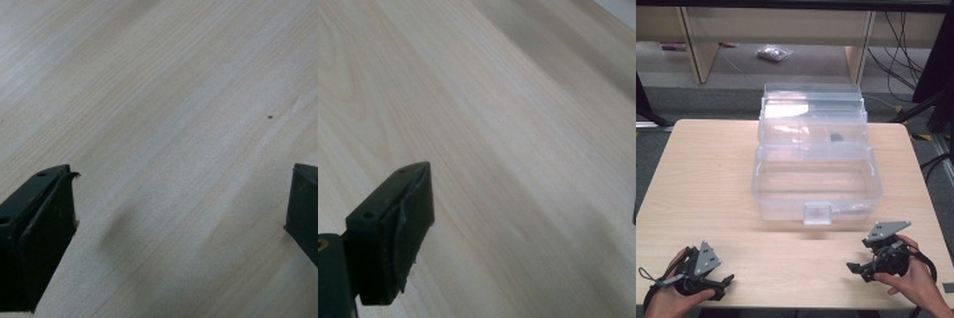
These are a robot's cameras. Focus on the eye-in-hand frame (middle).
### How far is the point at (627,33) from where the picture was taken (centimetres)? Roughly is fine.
Looks like 16 cm.

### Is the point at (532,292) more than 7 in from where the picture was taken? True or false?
False

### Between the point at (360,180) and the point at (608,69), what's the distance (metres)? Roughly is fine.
Close to 0.14 m.

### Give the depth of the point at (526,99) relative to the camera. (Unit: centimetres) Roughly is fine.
It's about 15 cm away.

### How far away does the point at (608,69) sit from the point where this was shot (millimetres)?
The point at (608,69) sits about 150 mm away.

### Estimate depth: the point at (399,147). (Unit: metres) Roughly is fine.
0.16 m or so.

